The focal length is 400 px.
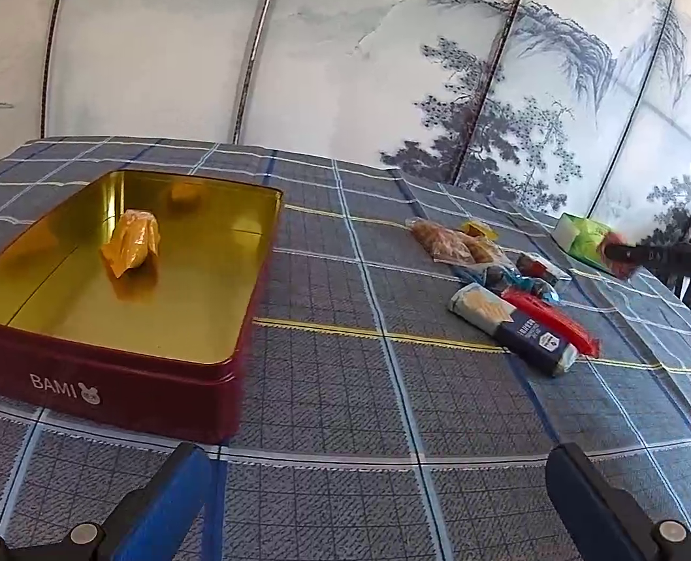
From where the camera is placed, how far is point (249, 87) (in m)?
0.759

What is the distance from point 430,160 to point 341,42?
334 millimetres

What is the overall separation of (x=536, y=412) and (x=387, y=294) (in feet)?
0.516

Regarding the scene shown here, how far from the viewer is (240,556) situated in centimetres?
13.2

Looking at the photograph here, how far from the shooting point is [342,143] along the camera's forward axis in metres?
0.847

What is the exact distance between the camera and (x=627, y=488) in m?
0.197

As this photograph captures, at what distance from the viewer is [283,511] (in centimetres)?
15.6

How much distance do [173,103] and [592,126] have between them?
1.026 m

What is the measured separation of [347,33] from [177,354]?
2.456 ft

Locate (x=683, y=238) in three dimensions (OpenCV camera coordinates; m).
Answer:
(1.240, -0.206, 1.101)

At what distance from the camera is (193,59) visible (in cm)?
70.7

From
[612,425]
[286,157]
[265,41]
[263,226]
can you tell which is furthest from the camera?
[265,41]

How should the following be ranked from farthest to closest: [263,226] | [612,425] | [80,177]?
[80,177] > [263,226] > [612,425]

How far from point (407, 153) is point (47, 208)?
0.724m

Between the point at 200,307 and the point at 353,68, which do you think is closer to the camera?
the point at 200,307

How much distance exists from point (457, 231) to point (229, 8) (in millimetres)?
653

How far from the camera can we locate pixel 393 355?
10.70 inches

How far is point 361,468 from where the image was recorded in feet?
0.610

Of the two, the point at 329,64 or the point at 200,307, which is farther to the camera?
the point at 329,64

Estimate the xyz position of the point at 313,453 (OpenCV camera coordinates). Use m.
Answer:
(-0.017, 0.086, 0.188)

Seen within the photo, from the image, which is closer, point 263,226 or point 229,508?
point 229,508

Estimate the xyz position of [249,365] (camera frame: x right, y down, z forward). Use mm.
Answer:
(-58, 50, 233)

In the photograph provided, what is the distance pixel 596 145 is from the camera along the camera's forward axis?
0.915m
